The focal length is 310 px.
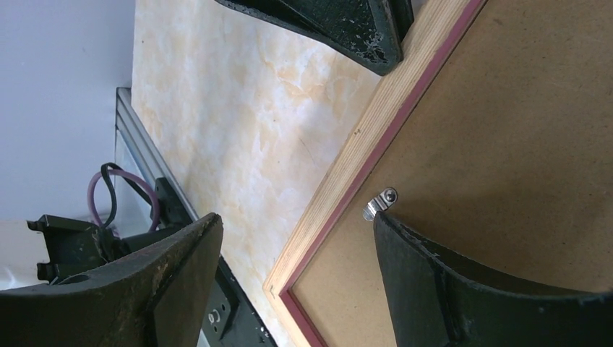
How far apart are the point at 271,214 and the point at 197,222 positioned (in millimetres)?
110

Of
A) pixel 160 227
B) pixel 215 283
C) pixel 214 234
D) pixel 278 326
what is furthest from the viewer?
pixel 160 227

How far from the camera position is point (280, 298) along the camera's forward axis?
0.686 feet

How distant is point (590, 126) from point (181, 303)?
136 mm

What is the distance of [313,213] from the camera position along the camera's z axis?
174mm

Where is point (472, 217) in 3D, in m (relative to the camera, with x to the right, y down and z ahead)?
(0.064, 0.016, 0.120)

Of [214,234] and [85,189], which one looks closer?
[214,234]

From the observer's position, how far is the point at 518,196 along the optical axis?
0.352ft

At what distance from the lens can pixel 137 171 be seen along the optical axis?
46.9 cm

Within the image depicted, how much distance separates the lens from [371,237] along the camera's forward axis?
157mm

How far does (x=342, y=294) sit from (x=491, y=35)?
0.470ft

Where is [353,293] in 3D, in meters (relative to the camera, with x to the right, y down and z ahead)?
(0.026, 0.065, 0.172)

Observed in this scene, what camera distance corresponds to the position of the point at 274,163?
0.225 m

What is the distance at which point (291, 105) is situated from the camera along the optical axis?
202 mm

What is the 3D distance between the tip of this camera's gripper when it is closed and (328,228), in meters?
0.031

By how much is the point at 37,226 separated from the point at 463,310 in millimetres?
313

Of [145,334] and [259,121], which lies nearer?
[145,334]

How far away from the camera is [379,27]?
108mm

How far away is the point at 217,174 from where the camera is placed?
0.292 meters

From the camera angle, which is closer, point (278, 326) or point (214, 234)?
point (214, 234)

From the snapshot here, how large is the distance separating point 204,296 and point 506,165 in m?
0.122

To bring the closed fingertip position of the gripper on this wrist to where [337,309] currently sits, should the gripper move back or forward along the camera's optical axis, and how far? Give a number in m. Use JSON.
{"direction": "forward", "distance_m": 0.034}

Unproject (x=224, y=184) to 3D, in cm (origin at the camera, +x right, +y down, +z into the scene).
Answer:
(-7.5, 0.8, 28.5)

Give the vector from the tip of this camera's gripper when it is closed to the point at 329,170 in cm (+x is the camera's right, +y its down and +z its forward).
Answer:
(1.5, -2.3, 1.1)

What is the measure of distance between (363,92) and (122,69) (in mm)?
469

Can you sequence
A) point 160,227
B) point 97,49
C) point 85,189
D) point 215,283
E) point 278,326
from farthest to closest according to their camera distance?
point 85,189 > point 97,49 > point 160,227 > point 215,283 > point 278,326

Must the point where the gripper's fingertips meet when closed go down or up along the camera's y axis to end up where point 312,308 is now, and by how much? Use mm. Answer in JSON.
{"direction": "down", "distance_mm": 64}
